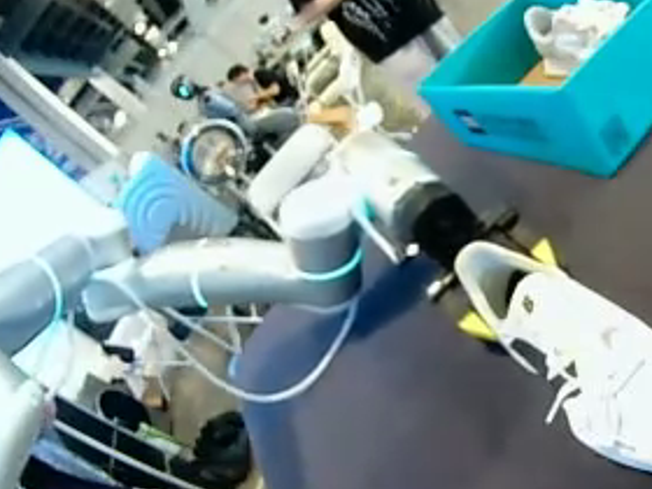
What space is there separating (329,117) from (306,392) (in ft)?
7.369

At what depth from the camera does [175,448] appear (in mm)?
3177

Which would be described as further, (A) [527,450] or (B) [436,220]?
(B) [436,220]

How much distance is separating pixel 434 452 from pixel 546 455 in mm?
140

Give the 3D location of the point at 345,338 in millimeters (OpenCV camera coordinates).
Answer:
(30, 146, 762)

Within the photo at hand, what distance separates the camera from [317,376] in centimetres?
76.6

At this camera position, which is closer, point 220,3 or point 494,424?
point 494,424

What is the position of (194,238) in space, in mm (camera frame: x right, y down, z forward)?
(-901, -65, 3254)

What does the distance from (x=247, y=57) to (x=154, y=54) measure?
51.51 inches

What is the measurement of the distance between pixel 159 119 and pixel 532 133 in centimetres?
609.0

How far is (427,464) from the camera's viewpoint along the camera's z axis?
48.1 centimetres

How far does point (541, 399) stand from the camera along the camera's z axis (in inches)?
16.34

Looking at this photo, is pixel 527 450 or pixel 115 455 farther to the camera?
pixel 115 455

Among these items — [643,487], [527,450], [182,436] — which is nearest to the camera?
[643,487]

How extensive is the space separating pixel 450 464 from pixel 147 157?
10.834ft

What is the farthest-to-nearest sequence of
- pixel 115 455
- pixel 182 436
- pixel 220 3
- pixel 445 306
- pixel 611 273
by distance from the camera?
pixel 220 3
pixel 182 436
pixel 115 455
pixel 445 306
pixel 611 273

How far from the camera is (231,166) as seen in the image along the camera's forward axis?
3414 mm

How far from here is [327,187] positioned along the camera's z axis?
26.08 inches

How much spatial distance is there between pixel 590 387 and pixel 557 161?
392mm

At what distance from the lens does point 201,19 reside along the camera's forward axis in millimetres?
6056

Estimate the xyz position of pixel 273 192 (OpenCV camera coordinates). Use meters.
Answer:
(-0.229, -0.222, 2.076)

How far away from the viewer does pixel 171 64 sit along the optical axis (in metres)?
6.109

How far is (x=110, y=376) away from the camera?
4.111 m
